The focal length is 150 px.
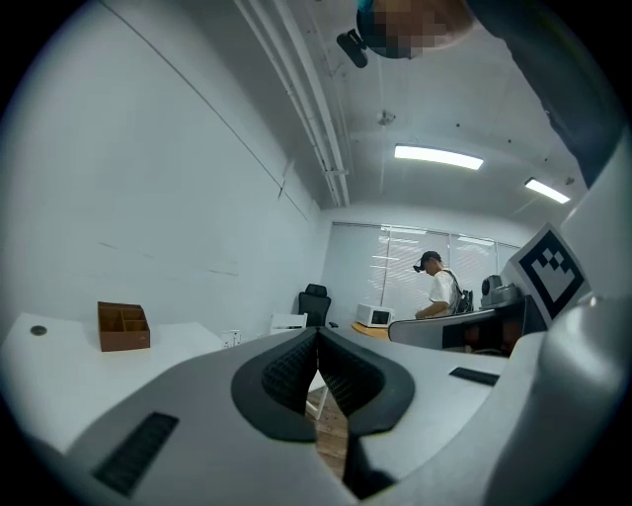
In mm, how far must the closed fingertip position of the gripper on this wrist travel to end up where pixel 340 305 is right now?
2450

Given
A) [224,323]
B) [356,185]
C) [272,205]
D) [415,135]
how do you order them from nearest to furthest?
1. [224,323]
2. [272,205]
3. [415,135]
4. [356,185]

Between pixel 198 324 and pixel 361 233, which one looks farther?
pixel 361 233

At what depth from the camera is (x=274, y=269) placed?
1707 millimetres

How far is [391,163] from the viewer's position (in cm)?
238.7

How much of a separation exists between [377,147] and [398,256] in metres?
1.93

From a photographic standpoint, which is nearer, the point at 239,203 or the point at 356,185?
the point at 239,203

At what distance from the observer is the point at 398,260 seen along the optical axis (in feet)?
7.49

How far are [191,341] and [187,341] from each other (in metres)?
0.02

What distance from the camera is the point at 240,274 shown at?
48.88 inches

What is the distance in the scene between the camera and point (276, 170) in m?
1.51

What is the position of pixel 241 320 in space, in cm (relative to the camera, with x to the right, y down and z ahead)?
(-71.4, 63.4, 127.7)

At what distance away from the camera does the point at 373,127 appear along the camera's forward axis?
6.100 feet

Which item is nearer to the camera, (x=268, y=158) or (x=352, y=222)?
(x=268, y=158)

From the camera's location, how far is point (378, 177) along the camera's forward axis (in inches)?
105.98

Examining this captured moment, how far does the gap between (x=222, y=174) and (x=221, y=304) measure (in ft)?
3.35

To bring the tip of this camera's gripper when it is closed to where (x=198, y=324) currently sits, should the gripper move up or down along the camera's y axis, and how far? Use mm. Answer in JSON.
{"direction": "down", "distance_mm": 347}

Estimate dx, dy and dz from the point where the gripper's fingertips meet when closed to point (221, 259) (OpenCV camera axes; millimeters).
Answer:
(-739, -16, 936)

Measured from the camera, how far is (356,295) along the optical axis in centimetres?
235.4

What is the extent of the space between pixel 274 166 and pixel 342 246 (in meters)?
1.69

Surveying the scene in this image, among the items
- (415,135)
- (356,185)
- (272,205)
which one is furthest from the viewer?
(356,185)

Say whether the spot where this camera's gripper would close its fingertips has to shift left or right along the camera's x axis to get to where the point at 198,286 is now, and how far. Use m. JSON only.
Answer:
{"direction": "left", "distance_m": 0.824}

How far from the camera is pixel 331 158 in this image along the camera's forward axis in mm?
1786

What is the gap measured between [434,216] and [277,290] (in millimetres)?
2881

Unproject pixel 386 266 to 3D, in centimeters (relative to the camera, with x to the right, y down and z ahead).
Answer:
(116.1, 19.3, 231.9)

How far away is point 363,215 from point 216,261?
2435mm

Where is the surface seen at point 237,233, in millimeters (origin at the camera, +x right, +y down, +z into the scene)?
(-660, -176, 1164)
